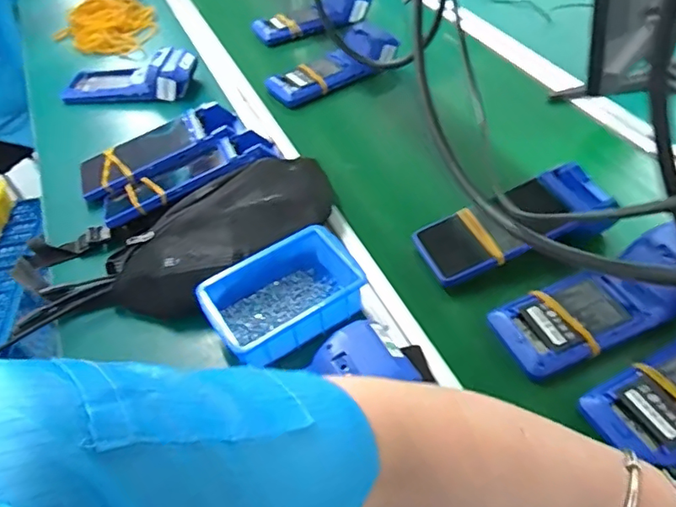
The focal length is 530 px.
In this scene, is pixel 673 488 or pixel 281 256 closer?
pixel 673 488

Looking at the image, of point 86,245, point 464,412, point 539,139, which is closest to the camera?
point 464,412

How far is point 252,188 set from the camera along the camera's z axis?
0.60 m

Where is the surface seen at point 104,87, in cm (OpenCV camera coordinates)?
(-38.4, -27.3, 86.9)

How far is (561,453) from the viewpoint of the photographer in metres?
0.31

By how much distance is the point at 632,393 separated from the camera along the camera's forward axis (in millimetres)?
450

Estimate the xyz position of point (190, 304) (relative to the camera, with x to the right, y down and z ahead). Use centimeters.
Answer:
(-14.3, 5.0, 51.5)

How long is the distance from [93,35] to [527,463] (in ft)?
3.30

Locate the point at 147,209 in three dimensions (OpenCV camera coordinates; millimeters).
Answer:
(-224, -52, 623)

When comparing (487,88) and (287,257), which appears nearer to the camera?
(287,257)

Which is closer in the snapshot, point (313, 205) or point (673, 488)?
point (673, 488)

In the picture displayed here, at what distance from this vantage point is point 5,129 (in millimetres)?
1188

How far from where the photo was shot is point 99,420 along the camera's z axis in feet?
0.67

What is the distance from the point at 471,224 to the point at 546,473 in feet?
1.02

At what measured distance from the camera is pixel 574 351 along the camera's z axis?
485 millimetres

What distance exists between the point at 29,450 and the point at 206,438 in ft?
0.22

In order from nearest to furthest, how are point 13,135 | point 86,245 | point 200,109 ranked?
point 86,245, point 200,109, point 13,135

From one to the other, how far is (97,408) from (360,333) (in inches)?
10.92

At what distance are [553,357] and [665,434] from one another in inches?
4.02

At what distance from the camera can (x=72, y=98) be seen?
845 mm

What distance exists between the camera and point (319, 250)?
1.853ft

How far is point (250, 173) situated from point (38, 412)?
44.2cm

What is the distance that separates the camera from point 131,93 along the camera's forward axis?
0.83m
